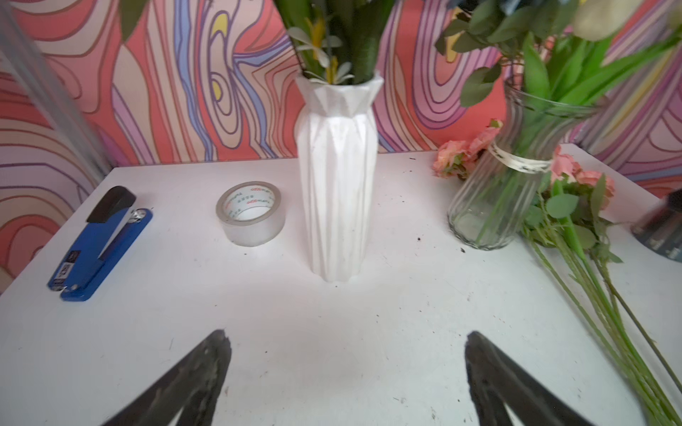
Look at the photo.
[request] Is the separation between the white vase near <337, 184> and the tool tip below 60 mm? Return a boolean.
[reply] false
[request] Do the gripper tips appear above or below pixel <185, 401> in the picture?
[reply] above
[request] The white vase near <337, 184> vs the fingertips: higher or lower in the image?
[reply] higher
